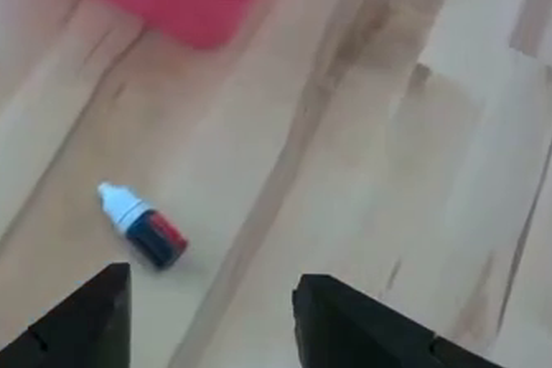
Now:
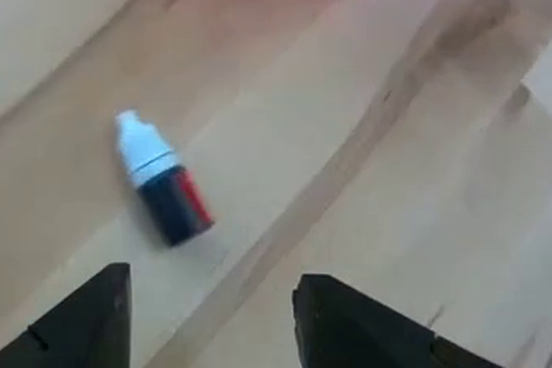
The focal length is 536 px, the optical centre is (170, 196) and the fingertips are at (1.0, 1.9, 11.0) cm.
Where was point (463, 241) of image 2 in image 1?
[402, 206]
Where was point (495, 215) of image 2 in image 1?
[423, 176]
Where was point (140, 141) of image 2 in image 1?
[117, 200]
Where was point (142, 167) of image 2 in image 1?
[123, 217]
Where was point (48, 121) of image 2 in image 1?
[51, 205]
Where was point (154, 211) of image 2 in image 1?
[140, 247]
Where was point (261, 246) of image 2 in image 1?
[234, 252]
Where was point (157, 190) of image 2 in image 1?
[139, 231]
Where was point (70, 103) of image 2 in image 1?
[63, 189]
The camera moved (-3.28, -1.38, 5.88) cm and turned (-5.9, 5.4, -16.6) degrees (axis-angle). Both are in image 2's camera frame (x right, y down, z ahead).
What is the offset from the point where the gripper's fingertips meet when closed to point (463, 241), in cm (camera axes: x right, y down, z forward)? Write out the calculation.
Same point in image 1: (402, 206)
Lens distortion: small
With the camera's turn undone = (402, 206) rotated by (5.9, -5.4, 16.6) degrees = (340, 208)
Disparity in x = 340 − 463 = -123 px
Pixels from centre = 340 − 170 = 170 px
Depth = (focal length × move right − pixels from centre × move ahead) / disparity = (536 × (-3.28) − 170 × 5.88) / (-123) = (-1758.08 − 999.6) / (-123) = -2757.68 / (-123) = 22.4 cm
Right of the camera ≈ 12.4 cm
Down from the camera ≈ 1.9 cm
Offset = (right, down, depth) − fingertips = (12.4, 1.9, 22.4) − (1.0, 1.9, 11.0) = (11.4, 0.0, 11.4) cm
Would closing now pinch that exact spot? no
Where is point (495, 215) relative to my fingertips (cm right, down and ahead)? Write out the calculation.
Same point in image 1: (423, 176)
Lens distortion: small
With the camera's turn undone = (423, 176) rotated by (5.9, -5.4, 16.6) degrees = (368, 187)
Disparity in x = 368 − 495 = -127 px
Pixels from centre = 368 − 170 = 198 px
Depth = (focal length × move right − pixels from centre × move ahead) / disparity = (536 × (-3.28) − 198 × 5.88) / (-127) = (-1758.08 − 1164.24) / (-127) = -2922.32 / (-127) = 23.0 cm
Right of the camera ≈ 14.1 cm
Down from the camera ≈ 0.8 cm
Offset = (right, down, depth) − fingertips = (14.1, 0.8, 23.0) − (1.0, 1.9, 11.0) = (13.1, -1.1, 12.0) cm
Would closing now pinch that exact spot? no
